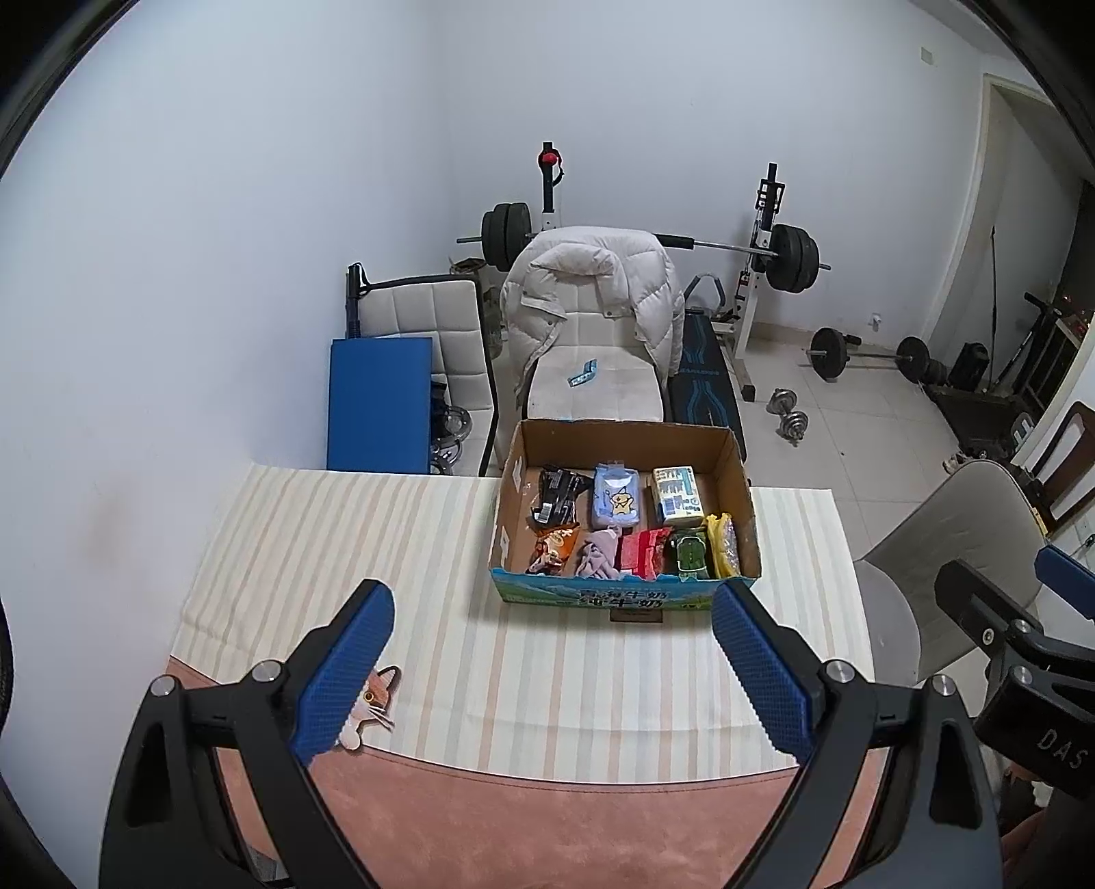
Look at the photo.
What's the depth to the blue tissue pack at pixel (618, 503)? I need it in inches.
Answer: roughly 25.7 inches
What's the depth to the pinkish cloth at pixel (597, 554)? I need it in inches.
Answer: roughly 23.6 inches
What's the depth to the black packet at pixel (558, 493)? I need it in inches.
Answer: roughly 26.8 inches
What's the depth to the puffy jacket at pixel (650, 290)? I need it in inches.
Answer: roughly 56.6 inches
